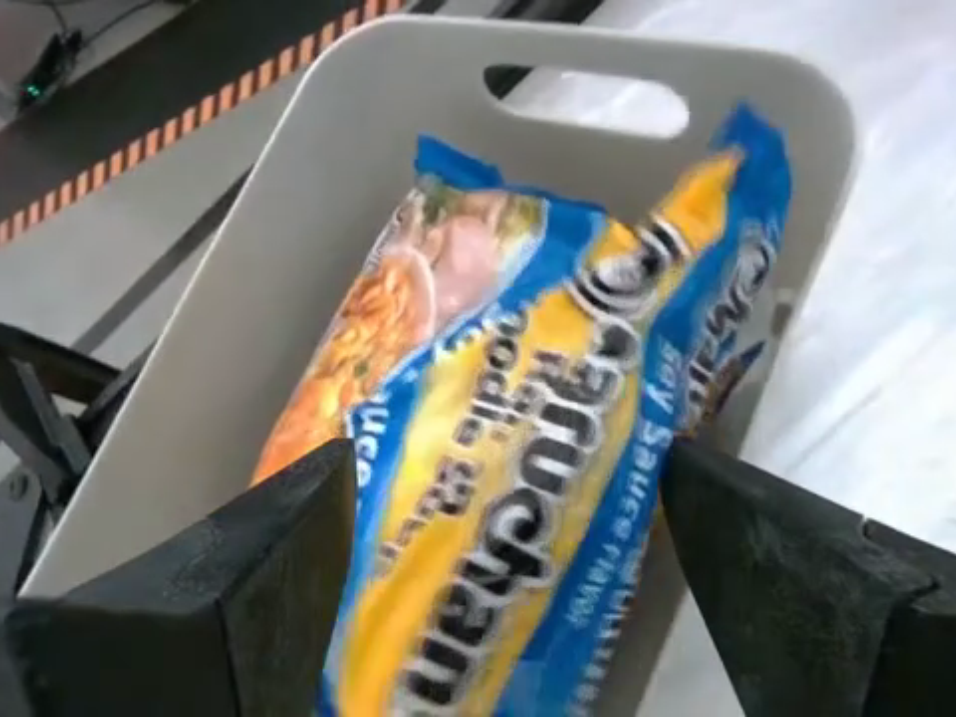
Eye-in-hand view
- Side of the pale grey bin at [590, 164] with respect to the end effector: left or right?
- The side of the gripper that the pale grey bin at [590, 164] is on is the right.
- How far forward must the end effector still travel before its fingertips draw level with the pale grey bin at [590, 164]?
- Projected onto the approach axis, the distance from the fingertips to the pale grey bin at [590, 164] comes to 3 in.
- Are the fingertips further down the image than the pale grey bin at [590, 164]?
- Yes.
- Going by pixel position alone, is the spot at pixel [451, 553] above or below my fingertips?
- In the photo, the spot at pixel [451, 553] is below the fingertips.
